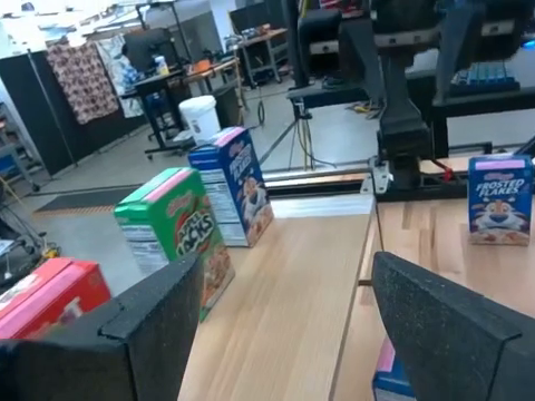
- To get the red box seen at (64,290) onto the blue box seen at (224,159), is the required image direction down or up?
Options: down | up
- up
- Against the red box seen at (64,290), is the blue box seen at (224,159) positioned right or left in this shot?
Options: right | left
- right
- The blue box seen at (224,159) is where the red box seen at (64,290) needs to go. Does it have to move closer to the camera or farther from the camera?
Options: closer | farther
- farther
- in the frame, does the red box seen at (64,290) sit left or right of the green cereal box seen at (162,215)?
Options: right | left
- left
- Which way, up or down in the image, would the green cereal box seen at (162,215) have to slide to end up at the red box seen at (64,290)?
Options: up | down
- down
